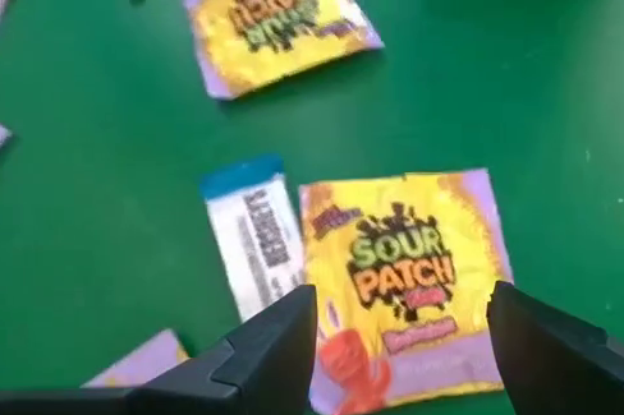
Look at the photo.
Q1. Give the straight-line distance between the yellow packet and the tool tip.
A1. 1.3 inches

